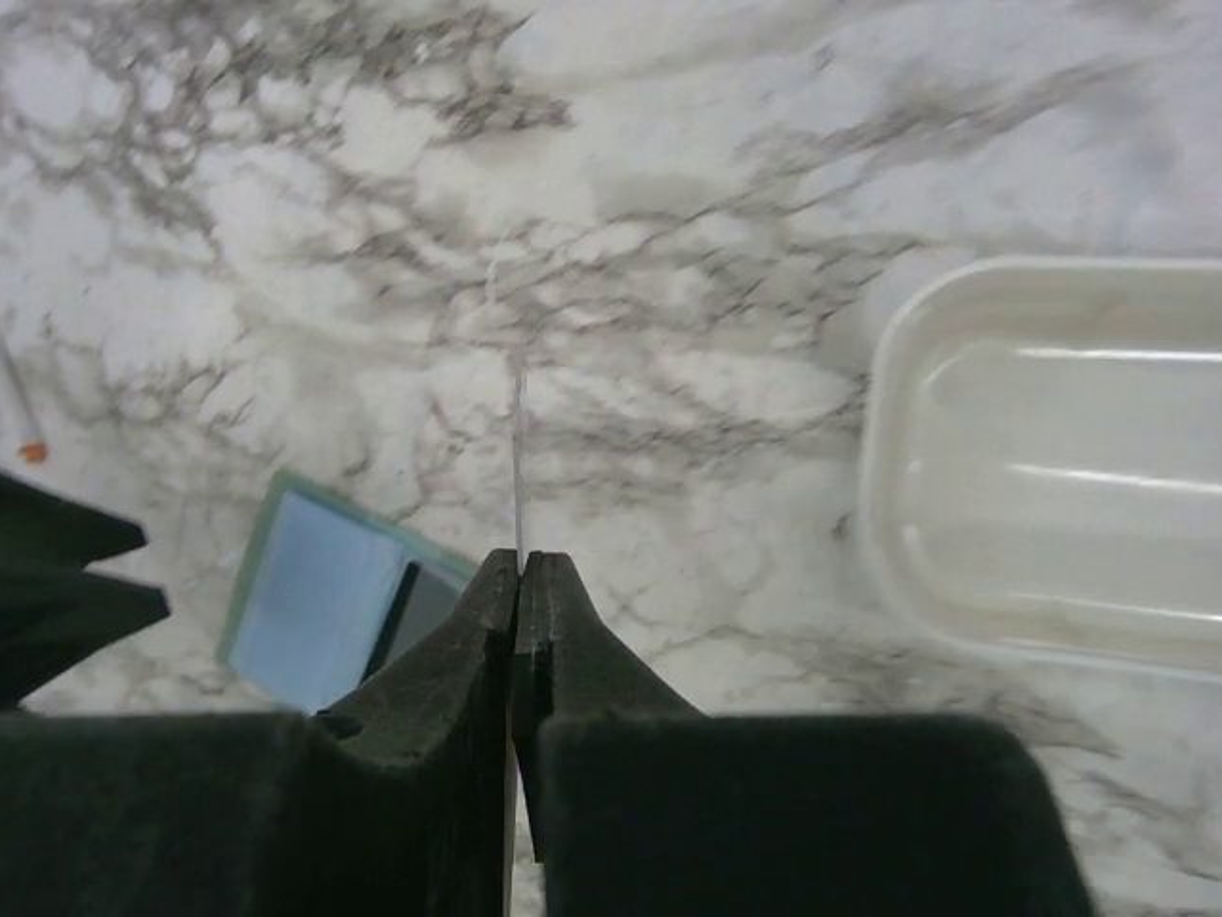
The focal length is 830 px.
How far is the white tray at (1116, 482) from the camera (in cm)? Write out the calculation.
Physical size ≈ 13.2 cm
Edge pixels: (1114, 664), (1120, 261)
Size in the image = √((1120 - 1114)² + (664 - 261)²) = 403 px
Depth = focal length × physical size / size in the image = 830 × 13.2 / 403 = 27.2 cm
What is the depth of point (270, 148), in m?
0.418
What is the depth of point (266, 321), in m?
0.414
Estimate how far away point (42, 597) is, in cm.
29.6
